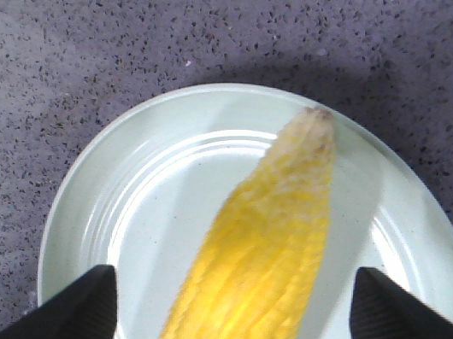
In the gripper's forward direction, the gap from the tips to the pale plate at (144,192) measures 0.09 m.
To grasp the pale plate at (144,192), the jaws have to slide left.
